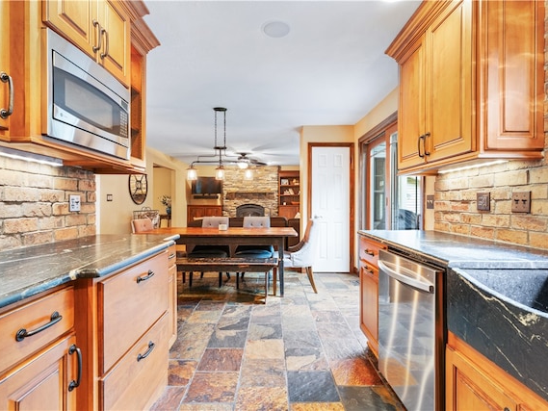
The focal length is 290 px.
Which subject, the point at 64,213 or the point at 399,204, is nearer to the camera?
the point at 64,213

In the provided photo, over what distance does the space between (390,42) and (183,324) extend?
301 cm

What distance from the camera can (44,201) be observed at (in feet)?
5.23

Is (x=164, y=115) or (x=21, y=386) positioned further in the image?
(x=164, y=115)

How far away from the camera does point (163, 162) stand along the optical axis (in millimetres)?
7465

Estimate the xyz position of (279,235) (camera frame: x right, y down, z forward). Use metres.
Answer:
(0.07, 0.35, 3.35)

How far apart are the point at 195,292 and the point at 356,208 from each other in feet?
8.89

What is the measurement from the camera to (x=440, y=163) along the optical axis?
1683 millimetres

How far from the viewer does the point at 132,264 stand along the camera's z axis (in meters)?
1.28

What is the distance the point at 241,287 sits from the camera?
386cm

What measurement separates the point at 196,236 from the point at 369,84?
2.58 m

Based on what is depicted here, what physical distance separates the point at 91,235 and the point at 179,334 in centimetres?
112

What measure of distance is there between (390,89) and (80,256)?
3294 mm

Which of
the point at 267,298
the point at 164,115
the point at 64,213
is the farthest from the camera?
the point at 164,115

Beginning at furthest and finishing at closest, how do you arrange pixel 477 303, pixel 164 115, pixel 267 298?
pixel 164 115 → pixel 267 298 → pixel 477 303

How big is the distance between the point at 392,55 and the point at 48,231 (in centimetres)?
258

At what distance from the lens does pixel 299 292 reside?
3.63 m

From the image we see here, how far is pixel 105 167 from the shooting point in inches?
76.1

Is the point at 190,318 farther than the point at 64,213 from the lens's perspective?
Yes

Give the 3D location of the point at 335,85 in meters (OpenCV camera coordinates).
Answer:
(0.66, -1.30, 3.08)

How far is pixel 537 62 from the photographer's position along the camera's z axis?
1.38 meters

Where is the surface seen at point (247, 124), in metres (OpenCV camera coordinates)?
(-0.43, -1.32, 4.65)

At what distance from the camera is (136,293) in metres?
1.31
